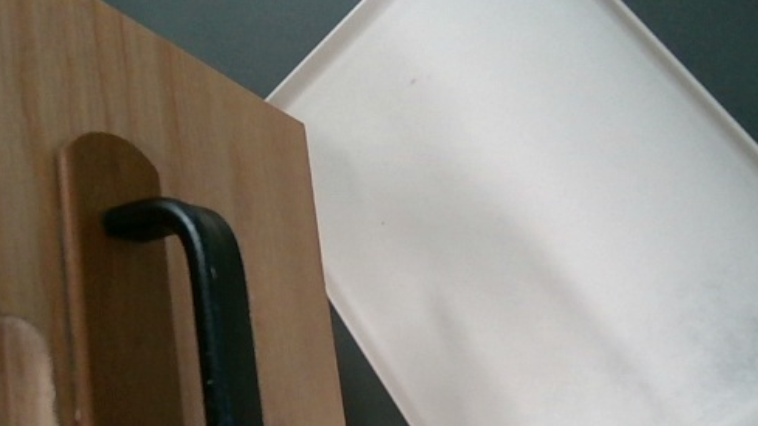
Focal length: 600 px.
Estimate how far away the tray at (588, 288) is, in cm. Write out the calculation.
Physical span ~ 27.4 cm
Opposite edges: (353, 336), (717, 104)
Span in pixels = sqrt((717 - 353)**2 + (336 - 104)**2) = 432 px
Distance from the camera = focal length * physical span / span in pixels = 600 * 27.4 / 432 = 38.1 cm
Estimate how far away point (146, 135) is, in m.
0.176
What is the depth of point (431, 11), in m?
0.416
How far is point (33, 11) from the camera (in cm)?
15.2
